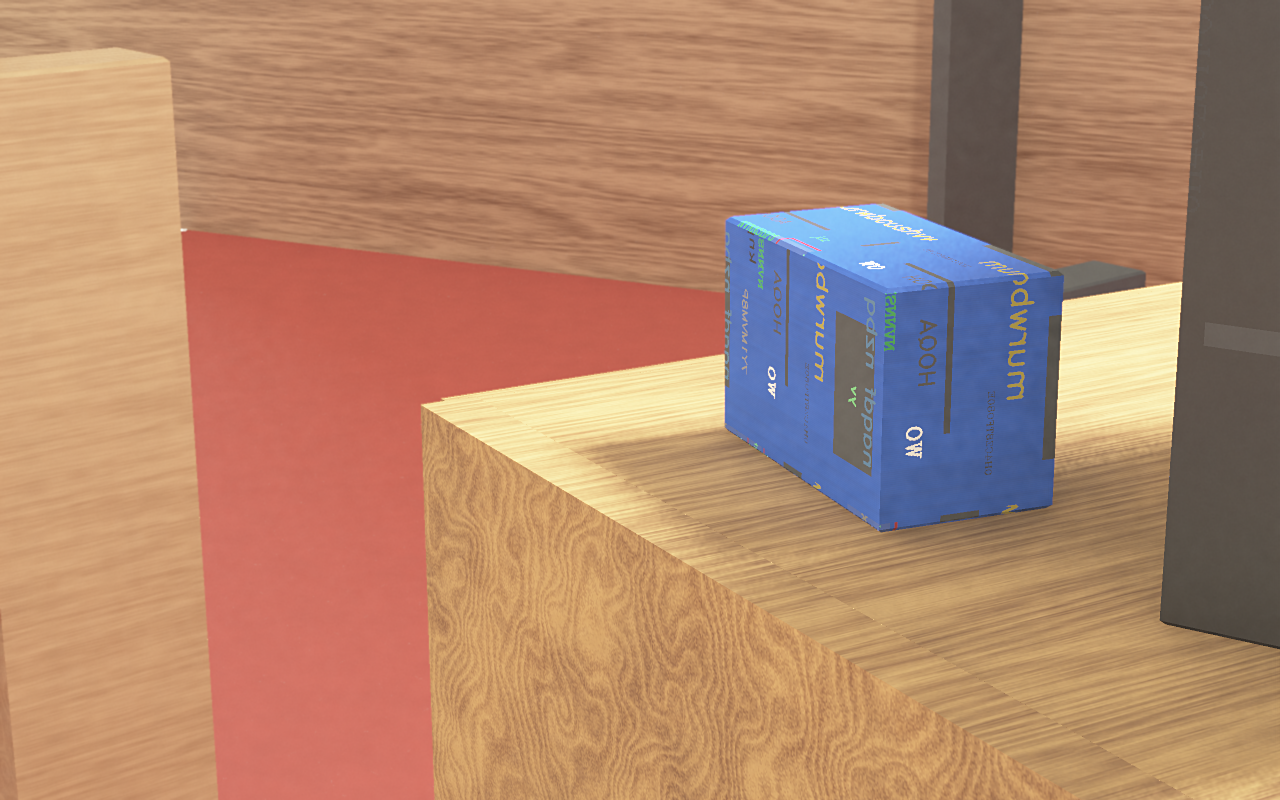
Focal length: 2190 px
Input: hey which is further back, the box at (893, 363) or point (415, 693)
Output: point (415, 693)
Input: distance camera point (1263, 97)
Use meters. A rough figure will do. Just the number.
Output: 0.3
Input: Which of point (1118, 334) and point (585, 334) is at the front, depth-wise?
Output: point (1118, 334)
Input: How distant is point (415, 693) from point (1102, 360) (meters)? A rough figure will do. Just the number.
Output: 2.3
Input: How far apart, point to point, are the box at (893, 363) and point (347, 457) (meters)? A rough figure will do. Just the number.
Output: 3.3
Input: Estimate the true distance between point (1118, 334) and point (1263, 97). Use meters. A rough figure will do. Just the number.
Output: 0.2
Input: What is the distance between point (199, 372) and point (585, 334), measured point to point (meters)? A rough figure will do. Just the number.
Output: 0.8
